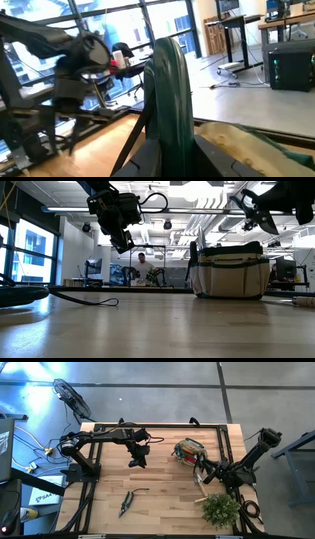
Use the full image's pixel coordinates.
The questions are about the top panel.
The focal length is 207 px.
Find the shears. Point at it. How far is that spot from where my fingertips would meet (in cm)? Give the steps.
Where the fingertips would meet: at (179, 141), depth ≈ 10.9 cm
Shears: at (171, 148), depth ≈ 8.8 cm
Forward = object depth − fingertip depth = 8.8 − 10.9 = -2.1 cm
Right of the fingertips ≈ -0.5 cm
Down from the fingertips ≈ -0.1 cm
Straight-line distance = √(forward² + right² + down²) = √((-2.1)² + (-0.5)² + (-0.1)²) = 2.2 cm
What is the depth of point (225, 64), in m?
3.74
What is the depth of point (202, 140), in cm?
9.6
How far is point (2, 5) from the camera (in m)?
2.87
